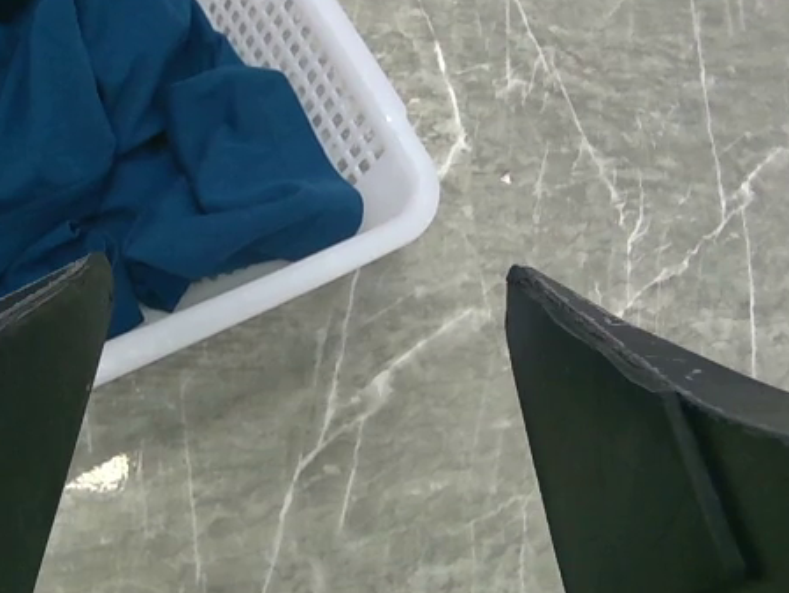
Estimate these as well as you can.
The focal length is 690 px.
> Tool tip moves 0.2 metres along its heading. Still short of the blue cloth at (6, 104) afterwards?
No.
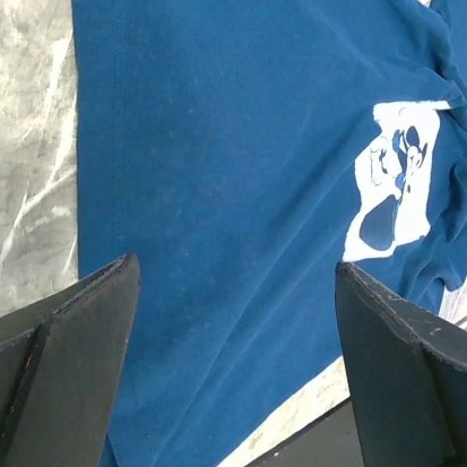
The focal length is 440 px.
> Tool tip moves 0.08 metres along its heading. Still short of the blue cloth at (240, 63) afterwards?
Yes.
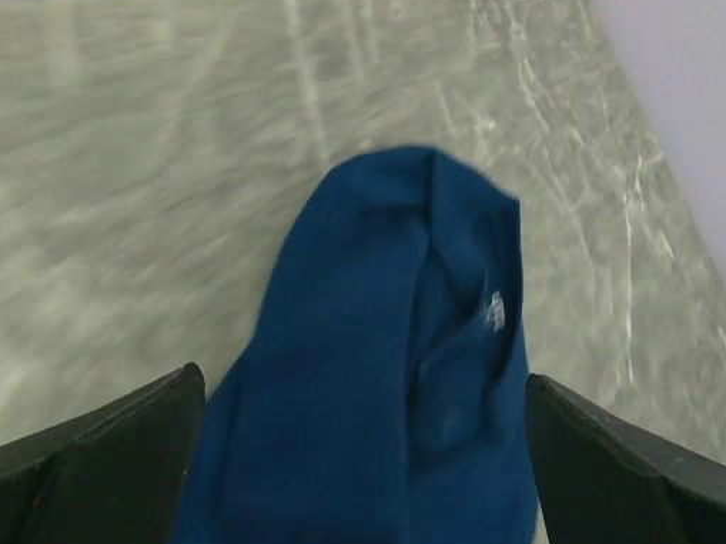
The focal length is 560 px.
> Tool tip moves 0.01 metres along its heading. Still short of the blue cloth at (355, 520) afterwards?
Yes.
